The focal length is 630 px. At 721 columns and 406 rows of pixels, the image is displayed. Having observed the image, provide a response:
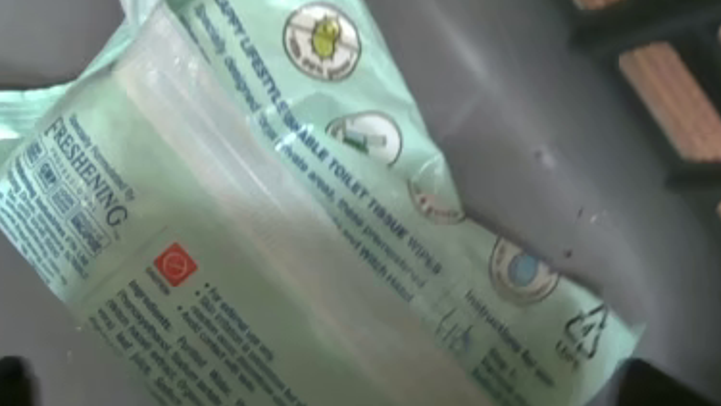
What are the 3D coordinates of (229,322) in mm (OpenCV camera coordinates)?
(-19, 17, 91)

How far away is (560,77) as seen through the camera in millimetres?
124

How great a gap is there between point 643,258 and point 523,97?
43 millimetres

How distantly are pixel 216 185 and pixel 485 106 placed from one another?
6.4 cm

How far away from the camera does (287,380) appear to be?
93mm

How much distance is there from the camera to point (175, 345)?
9.2 cm

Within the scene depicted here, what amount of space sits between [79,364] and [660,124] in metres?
0.12

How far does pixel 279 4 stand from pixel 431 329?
2.06 inches

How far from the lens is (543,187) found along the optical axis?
13.3 centimetres

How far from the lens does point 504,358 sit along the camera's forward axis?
0.10 m

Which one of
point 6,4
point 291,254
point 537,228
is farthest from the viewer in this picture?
point 537,228

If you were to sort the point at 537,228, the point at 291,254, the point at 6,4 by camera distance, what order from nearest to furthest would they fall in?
the point at 291,254, the point at 6,4, the point at 537,228

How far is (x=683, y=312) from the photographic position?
5.41 inches

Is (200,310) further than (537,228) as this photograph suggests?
No

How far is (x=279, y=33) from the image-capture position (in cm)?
8.4

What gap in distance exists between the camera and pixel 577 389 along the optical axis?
0.343ft

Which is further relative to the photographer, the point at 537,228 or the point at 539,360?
the point at 537,228

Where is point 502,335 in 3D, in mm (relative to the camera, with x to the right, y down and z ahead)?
(22, 20, 99)

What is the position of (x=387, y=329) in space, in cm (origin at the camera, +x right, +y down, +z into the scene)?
(0.4, 1.9, 9.4)

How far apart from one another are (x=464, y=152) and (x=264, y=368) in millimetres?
62

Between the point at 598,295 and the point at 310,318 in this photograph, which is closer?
the point at 310,318

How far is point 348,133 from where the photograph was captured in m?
0.09

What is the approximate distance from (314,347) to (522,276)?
3.4 centimetres
